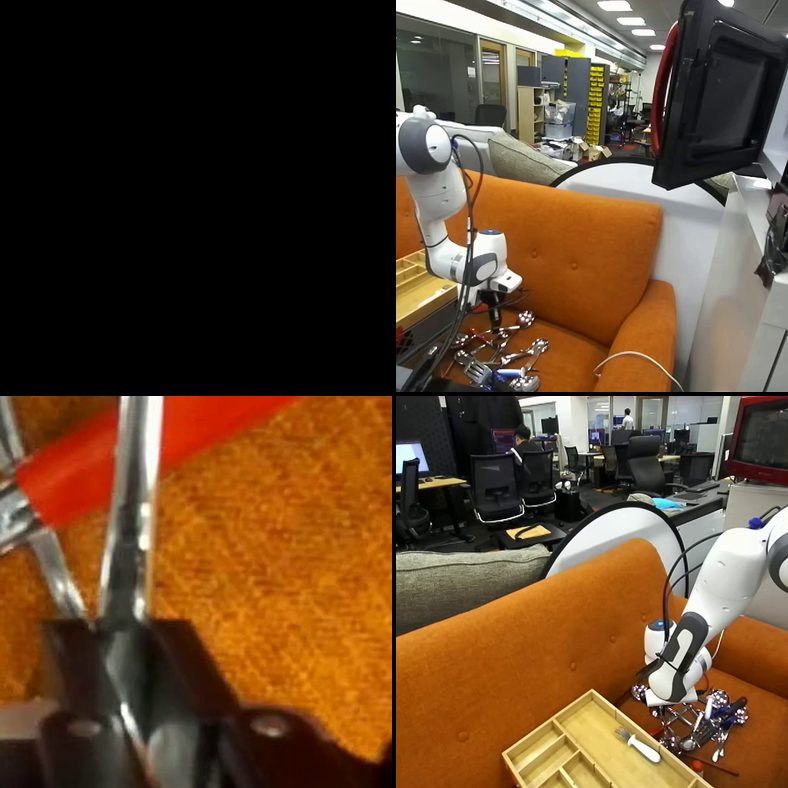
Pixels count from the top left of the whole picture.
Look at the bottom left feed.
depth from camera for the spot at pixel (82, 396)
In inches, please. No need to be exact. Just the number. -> 7
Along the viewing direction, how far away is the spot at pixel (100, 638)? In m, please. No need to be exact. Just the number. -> 0.16
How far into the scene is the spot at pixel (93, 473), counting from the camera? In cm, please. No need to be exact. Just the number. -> 17
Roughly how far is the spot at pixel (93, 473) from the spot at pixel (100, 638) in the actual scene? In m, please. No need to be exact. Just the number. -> 0.03
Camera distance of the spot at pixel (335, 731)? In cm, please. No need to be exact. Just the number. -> 22
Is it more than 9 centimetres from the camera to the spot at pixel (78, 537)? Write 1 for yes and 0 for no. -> 1
